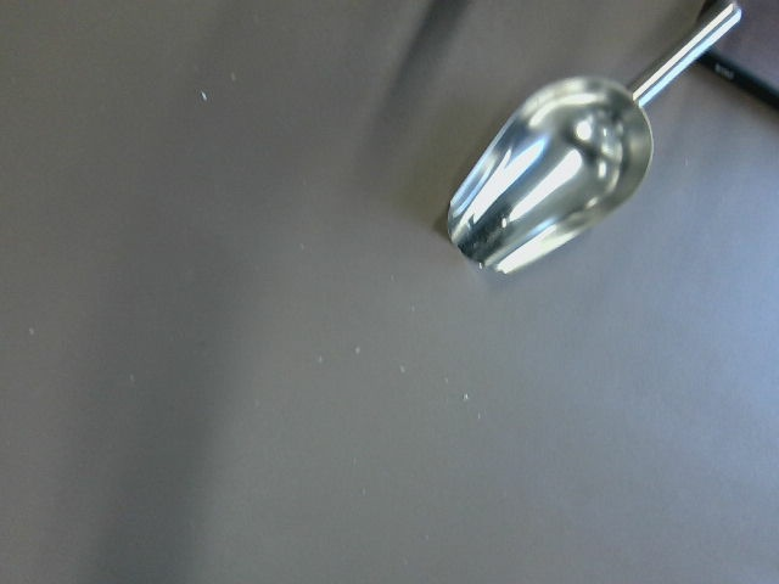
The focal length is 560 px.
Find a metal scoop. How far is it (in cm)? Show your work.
Position in the image: (569, 157)
Edge pixels: (561, 80), (641, 180)
Span in pixels = √((641 − 561)² + (180 − 80)²) = 128 px
Real span ≈ 8.6 cm
Distance from the camera = focal length × real span ÷ span in pixels = 560 × 8.6 ÷ 128 = 37.6 cm
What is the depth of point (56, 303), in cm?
36.3
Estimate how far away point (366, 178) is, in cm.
39.0
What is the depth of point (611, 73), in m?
0.415
